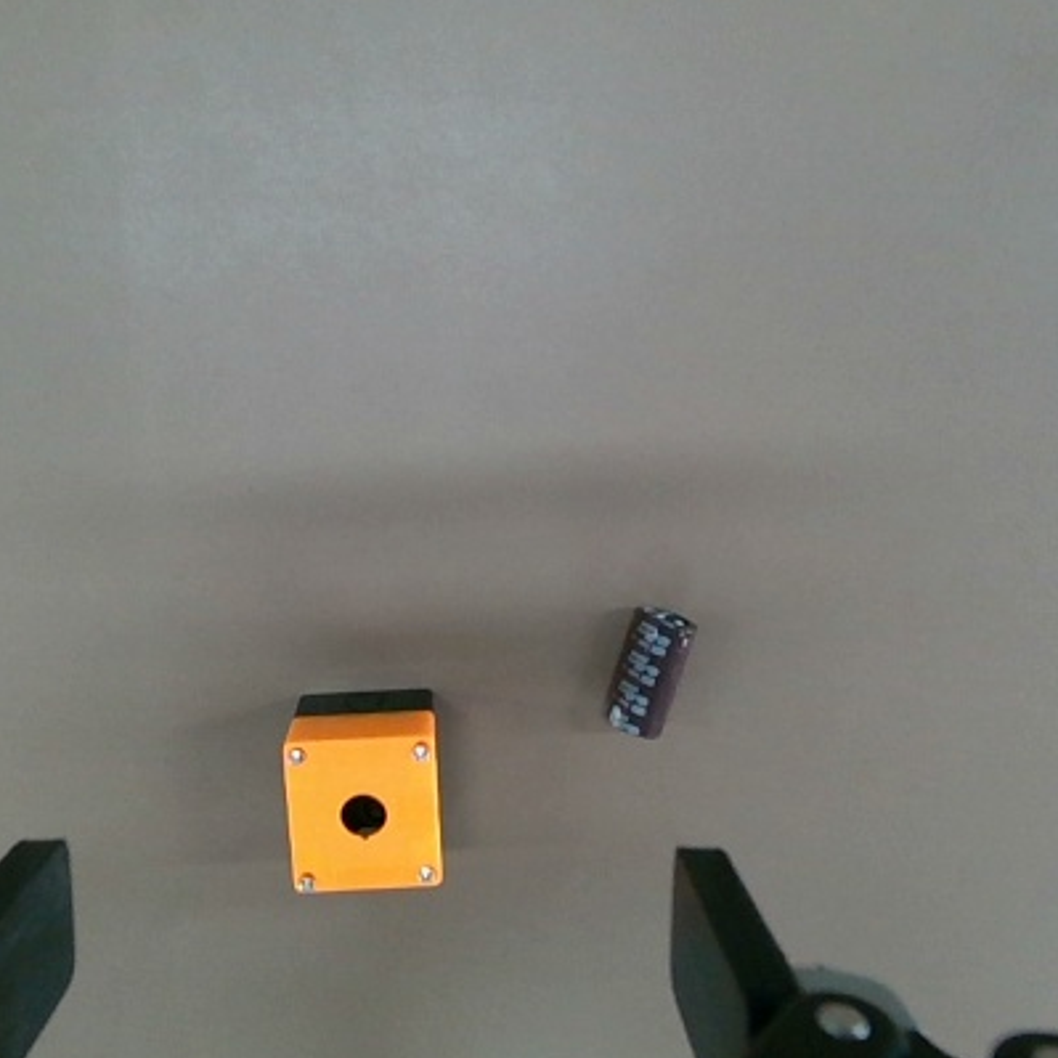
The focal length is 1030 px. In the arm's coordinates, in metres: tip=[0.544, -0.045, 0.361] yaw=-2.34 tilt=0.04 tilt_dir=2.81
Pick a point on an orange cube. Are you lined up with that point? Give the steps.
Orange cube: pixel (367, 804)
Going straight down, the gripper lands at: (408, 508)
Error right in the image ~ -0.023 m
Error up in the image ~ -0.142 m
Image right, in the arm's axes = (cos(yaw), sin(yaw)) = (cos(-2.34), sin(-2.34)) = (-0.696, -0.718)
Image up, in the arm's axes = (-sin(yaw), cos(yaw)) = (0.718, -0.696)
Move = error right * image right + error up * image up = -0.023 * (-0.696, -0.718) + (-0.142) * (0.718, -0.696) = (-0.086, 0.115) m
New position = tip + move = (0.544, -0.045) + (-0.086, 0.115) = (0.458, 0.070) m
Length of the move = sqrt((-0.086)**2 + 0.115**2) = 0.144 m
Lined up (within 0.02 m)? 0.144 >= 0.02, so no
